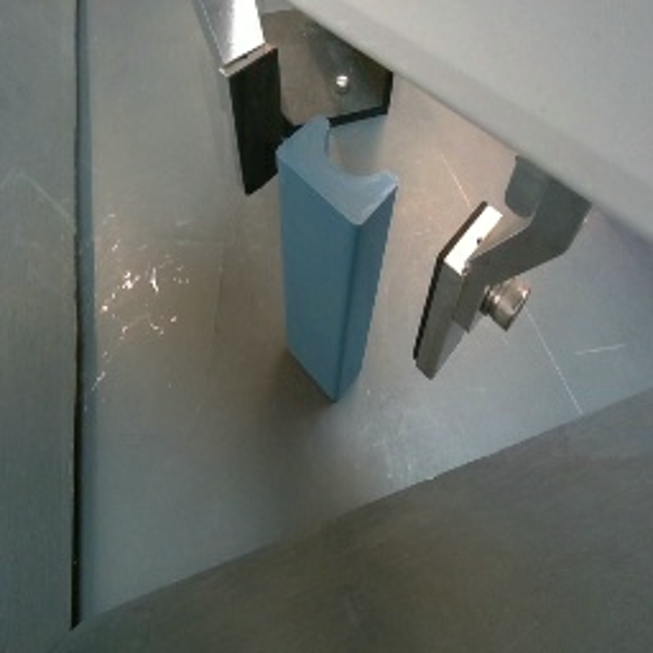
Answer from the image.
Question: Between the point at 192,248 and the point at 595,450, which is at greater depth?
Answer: point at 192,248

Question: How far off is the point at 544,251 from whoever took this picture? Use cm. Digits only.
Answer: 9.0

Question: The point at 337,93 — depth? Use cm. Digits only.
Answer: 30.5

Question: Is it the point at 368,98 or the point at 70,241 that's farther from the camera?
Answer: point at 368,98

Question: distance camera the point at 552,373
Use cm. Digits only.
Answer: 21.9

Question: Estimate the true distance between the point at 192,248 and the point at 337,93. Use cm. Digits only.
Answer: 14.8

